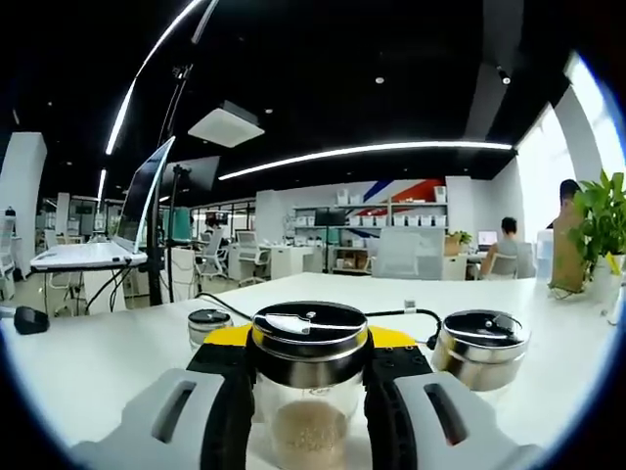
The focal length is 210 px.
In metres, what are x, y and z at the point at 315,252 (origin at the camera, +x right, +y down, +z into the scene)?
(0.083, 0.354, 4.030)

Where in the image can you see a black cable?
(396, 311)

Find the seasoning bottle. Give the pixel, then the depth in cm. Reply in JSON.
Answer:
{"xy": [309, 384], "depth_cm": 7.2}

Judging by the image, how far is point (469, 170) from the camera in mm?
3782

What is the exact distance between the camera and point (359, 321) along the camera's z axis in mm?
93

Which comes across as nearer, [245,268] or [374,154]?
[245,268]

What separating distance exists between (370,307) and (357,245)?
461.0 cm

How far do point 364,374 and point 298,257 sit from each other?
337.4 cm

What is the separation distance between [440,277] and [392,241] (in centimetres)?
39.4

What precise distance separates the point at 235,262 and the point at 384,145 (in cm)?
343.0

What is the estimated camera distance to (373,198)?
4.977 metres

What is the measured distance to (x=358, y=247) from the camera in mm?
4860

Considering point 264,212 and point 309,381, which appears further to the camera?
point 264,212

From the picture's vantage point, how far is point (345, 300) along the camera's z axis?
539mm

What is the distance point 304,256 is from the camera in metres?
3.716

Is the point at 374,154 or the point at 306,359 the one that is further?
the point at 374,154

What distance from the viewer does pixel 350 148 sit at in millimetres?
3420

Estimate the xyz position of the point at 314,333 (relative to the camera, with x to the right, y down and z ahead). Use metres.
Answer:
(0.001, 0.043, 0.083)

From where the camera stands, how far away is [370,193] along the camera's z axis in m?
5.032
